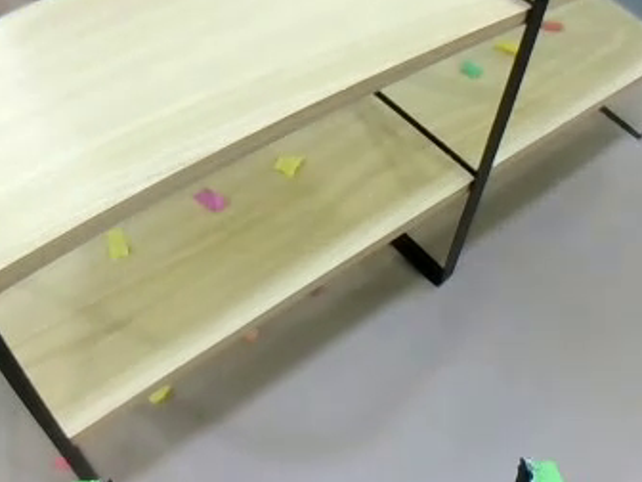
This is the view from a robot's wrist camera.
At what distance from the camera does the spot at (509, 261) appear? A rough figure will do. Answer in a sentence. The camera sees the spot at (509, 261) at a depth of 29 inches.
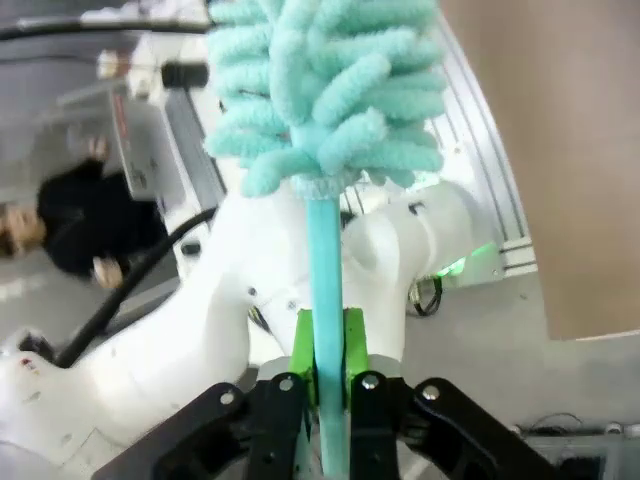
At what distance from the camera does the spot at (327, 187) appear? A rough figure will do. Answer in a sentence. The camera sees the spot at (327, 187) at a depth of 4 inches.
